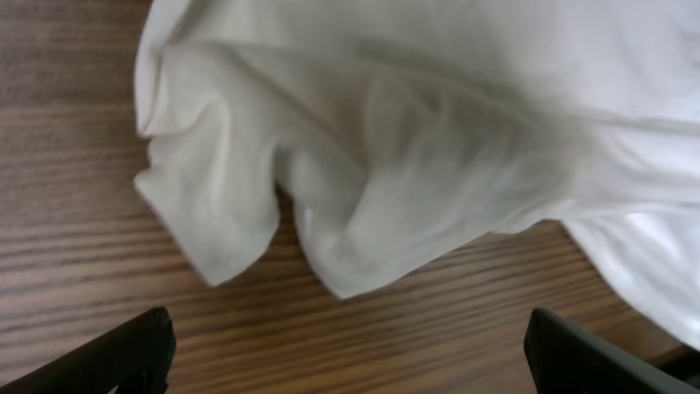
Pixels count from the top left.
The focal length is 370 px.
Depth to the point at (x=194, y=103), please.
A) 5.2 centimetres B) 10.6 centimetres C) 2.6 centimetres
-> B) 10.6 centimetres
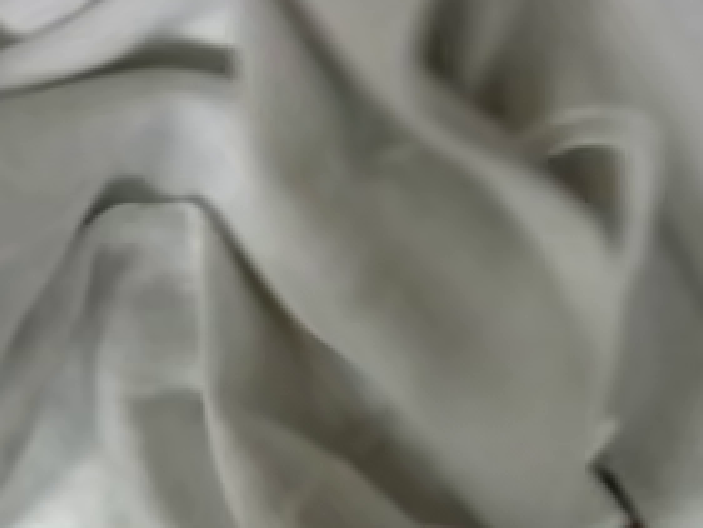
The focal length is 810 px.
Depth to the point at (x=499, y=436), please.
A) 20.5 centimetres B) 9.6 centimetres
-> B) 9.6 centimetres
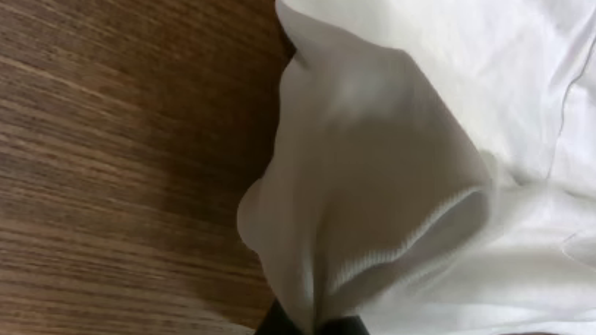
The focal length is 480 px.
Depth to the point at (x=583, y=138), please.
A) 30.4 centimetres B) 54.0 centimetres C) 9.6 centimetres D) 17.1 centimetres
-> D) 17.1 centimetres
